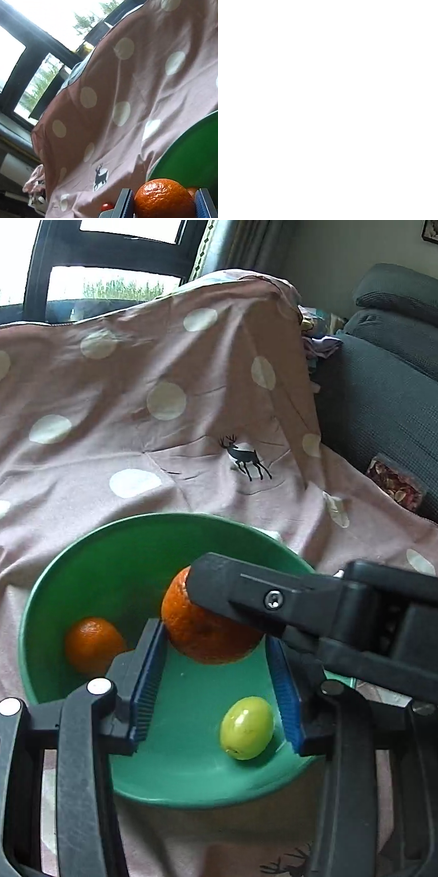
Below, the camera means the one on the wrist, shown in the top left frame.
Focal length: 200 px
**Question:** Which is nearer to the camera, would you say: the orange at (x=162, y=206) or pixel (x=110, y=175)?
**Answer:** The orange at (x=162, y=206).

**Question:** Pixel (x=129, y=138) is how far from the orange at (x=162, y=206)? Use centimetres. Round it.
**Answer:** 39 centimetres.

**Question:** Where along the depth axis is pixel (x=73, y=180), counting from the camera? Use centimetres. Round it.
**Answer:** 65 centimetres.

